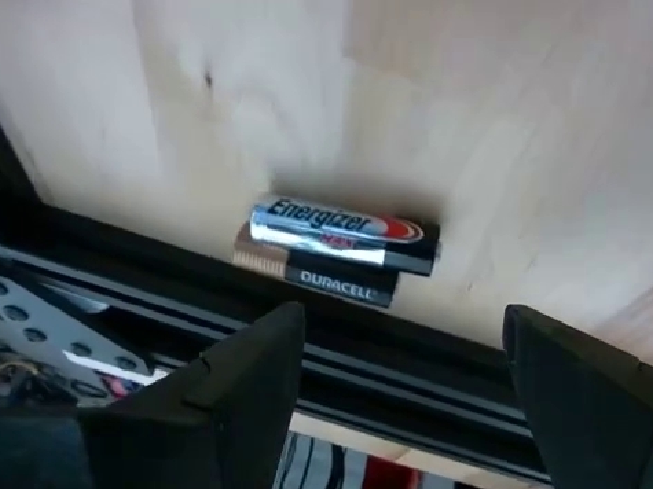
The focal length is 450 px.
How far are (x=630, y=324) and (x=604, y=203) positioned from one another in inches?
2.04

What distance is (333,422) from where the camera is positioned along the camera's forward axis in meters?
0.20

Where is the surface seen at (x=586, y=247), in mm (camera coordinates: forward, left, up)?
(110, -68, -1)

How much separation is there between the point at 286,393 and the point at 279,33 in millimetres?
72

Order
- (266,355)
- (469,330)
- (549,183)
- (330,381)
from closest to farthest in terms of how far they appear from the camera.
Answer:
(266,355) → (549,183) → (469,330) → (330,381)

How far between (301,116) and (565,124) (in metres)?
0.06

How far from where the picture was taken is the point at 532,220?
109mm

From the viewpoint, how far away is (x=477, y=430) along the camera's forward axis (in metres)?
0.19

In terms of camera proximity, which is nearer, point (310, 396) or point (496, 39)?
point (496, 39)

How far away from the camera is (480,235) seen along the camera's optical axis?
0.385 feet

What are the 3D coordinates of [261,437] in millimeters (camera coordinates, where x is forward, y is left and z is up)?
(74, 10, -32)

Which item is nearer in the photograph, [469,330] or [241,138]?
[241,138]

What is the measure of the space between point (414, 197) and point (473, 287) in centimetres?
4.0

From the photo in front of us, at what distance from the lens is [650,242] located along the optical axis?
103 millimetres

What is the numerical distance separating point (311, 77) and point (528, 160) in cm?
5.1

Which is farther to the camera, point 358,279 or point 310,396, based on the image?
point 310,396

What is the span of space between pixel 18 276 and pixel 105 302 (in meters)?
0.03

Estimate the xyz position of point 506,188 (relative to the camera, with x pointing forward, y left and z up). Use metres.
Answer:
(0.104, -0.044, 0.013)

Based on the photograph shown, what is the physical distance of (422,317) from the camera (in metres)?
0.15

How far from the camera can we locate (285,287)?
0.16 metres

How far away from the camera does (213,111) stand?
0.11 m

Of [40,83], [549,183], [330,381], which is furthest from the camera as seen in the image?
[330,381]

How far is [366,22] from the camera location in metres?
0.09
